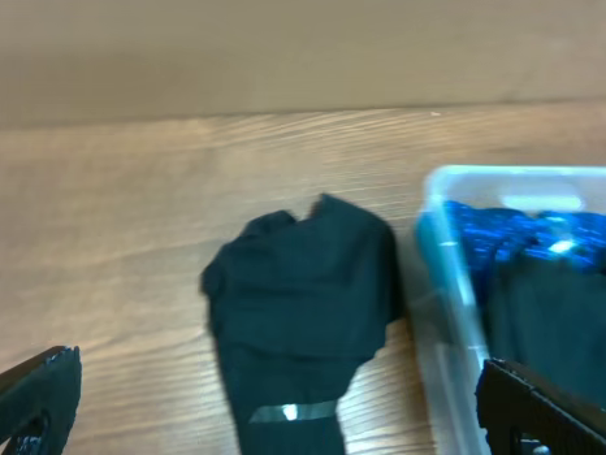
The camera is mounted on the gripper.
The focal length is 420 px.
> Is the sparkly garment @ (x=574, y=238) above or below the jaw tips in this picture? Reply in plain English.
The sparkly garment @ (x=574, y=238) appears above the jaw tips in the picture.
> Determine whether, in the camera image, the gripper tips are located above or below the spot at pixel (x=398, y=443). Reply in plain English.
In the camera image, the gripper tips are above the spot at pixel (x=398, y=443).
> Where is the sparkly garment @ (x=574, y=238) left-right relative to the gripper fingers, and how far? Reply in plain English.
The lateral move that lines the hand up with the sparkly garment @ (x=574, y=238) is 23.7 cm right.
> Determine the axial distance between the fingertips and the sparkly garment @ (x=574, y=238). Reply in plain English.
The gripper's remaining advance to be level with the sparkly garment @ (x=574, y=238) is 22.9 cm.
